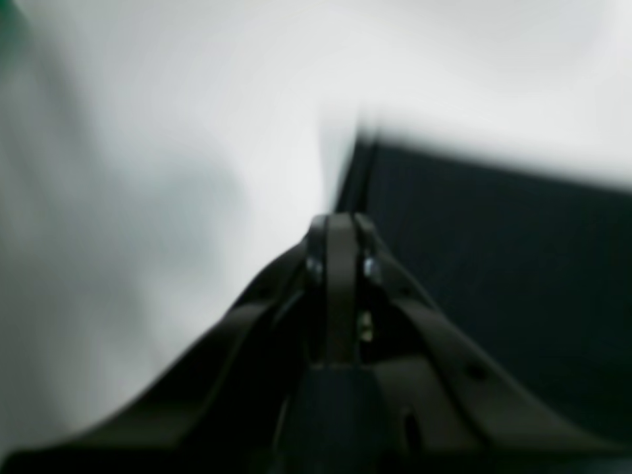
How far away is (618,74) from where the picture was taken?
19.6 cm

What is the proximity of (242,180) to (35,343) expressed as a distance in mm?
181

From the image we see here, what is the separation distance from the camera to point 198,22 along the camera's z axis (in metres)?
0.254

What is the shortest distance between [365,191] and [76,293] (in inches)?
8.10

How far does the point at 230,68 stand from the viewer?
24.7 centimetres

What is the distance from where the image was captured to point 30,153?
261 mm

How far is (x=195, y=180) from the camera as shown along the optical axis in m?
0.243

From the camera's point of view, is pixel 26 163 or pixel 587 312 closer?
pixel 587 312

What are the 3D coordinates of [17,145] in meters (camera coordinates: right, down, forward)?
(-0.210, -0.065, 0.262)

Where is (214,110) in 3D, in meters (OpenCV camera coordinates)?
(-0.068, -0.085, 0.246)

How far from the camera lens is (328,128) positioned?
230 millimetres

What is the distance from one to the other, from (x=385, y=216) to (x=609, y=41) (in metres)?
0.166

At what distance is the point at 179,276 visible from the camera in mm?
237

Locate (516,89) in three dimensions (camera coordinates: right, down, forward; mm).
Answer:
(120, -88, 208)

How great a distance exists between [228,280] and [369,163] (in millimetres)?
115

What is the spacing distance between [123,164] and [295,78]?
0.432 ft

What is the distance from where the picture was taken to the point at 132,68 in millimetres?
258

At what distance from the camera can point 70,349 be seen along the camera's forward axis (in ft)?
0.806

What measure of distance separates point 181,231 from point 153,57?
12.5cm
